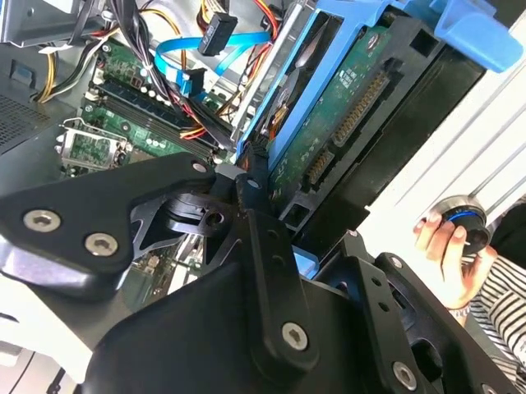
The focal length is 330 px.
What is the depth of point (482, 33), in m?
0.083
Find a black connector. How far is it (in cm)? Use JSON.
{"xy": [223, 24], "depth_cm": 17.0}
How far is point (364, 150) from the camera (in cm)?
10.7
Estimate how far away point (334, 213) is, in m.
0.120
